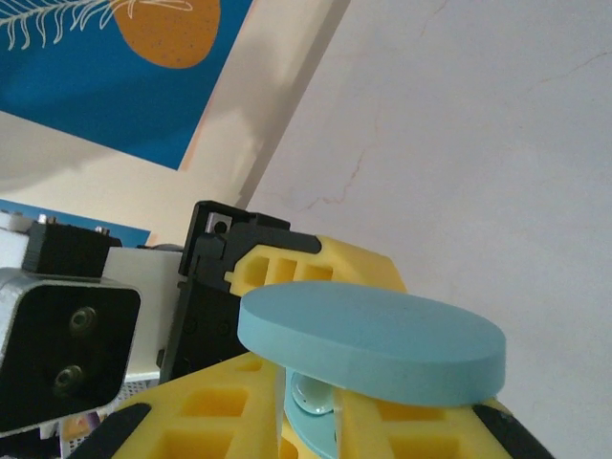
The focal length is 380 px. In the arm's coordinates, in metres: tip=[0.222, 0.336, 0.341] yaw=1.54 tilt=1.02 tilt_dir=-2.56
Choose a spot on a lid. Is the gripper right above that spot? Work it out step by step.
Lid: pixel (372, 339)
Going straight down, the gripper lands at: (566, 355)
Offset right in the image ≈ 0.028 m (as if seen from straight overhead; perspective puts the point's pixel left of the landing spot)
Offset up in the image ≈ 0.006 m
Image right, in the arm's axes = (cos(yaw), sin(yaw)) = (cos(1.54), sin(1.54)) = (0.031, 1.000)
Image up, in the arm's axes = (-sin(yaw), cos(yaw)) = (-1.000, 0.031)
Move = offset right · image right + offset up · image up = 0.028 · (0.031, 1.000) + 0.006 · (-1.000, 0.031) = (-0.005, 0.028) m
Goal = tip + move = (0.222, 0.336) + (-0.005, 0.028) = (0.217, 0.364) m
Distance to move = √((-0.005)² + 0.028²) = 0.028 m
Lined up (within 0.02 m)? 0.028 ≥ 0.02, so no
